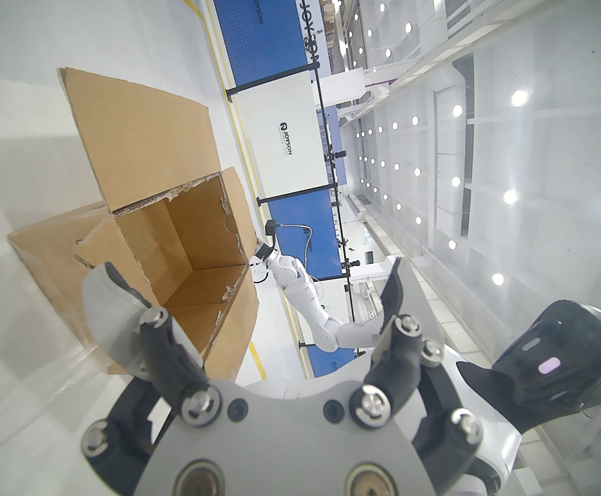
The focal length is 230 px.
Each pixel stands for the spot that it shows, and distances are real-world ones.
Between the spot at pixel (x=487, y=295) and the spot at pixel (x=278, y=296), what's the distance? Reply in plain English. Straight-line distance, the spot at pixel (x=487, y=295) to the spot at pixel (x=278, y=296): 4.90 meters.
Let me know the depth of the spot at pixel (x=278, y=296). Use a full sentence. The distance between the lens and the spot at pixel (x=278, y=296) is 3.66 meters.
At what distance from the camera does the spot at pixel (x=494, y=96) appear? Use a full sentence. The camera is separated from the spot at pixel (x=494, y=96) by 3.91 meters.
